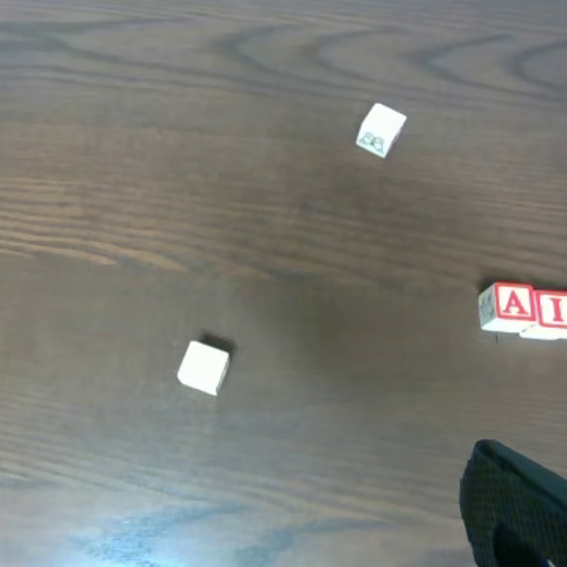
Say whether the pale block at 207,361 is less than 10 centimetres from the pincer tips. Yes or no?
no

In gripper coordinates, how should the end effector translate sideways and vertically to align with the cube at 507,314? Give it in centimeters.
right 21.5 centimetres, down 11.8 centimetres

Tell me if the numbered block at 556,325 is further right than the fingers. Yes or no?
yes

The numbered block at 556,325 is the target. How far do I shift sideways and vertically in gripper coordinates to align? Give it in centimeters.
right 25.0 centimetres, down 12.3 centimetres

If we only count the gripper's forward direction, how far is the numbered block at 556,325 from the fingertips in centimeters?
25.8 centimetres

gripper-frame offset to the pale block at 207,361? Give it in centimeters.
left 1.2 centimetres, down 14.9 centimetres, forward 24.9 centimetres

